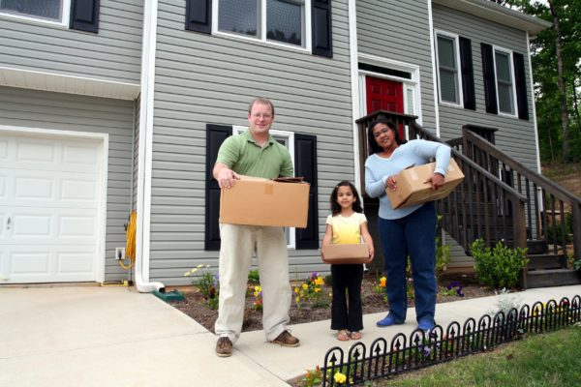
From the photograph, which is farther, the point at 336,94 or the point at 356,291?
the point at 336,94

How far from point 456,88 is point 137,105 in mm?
6404

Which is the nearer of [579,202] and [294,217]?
[294,217]

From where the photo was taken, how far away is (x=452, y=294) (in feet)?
15.9

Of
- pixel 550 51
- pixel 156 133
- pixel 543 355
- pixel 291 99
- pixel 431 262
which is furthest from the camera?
pixel 550 51

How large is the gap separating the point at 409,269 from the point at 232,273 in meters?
4.02

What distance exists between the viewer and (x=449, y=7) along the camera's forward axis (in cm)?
909

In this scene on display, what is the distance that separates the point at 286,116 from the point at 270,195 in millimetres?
3849

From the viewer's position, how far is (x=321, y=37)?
6.70 metres

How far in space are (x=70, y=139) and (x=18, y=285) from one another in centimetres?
205

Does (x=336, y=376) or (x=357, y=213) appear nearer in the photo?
(x=336, y=376)

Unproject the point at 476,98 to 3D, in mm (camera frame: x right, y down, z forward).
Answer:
(3997, -2045, 9211)

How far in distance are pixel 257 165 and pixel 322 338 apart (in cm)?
132

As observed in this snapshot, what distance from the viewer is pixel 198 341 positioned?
2.99 meters

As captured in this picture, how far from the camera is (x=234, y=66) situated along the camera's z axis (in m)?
6.05

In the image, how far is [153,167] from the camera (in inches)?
210

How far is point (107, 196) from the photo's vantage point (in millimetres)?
6062

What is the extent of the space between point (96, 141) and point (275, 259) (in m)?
4.45

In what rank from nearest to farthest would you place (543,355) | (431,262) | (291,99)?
(543,355), (431,262), (291,99)

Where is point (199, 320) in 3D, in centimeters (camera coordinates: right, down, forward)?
(-78, 109, 369)

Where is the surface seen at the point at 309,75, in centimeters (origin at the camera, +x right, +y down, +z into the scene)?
(29, -180, 656)

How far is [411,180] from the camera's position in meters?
2.92

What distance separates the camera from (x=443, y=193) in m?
3.12
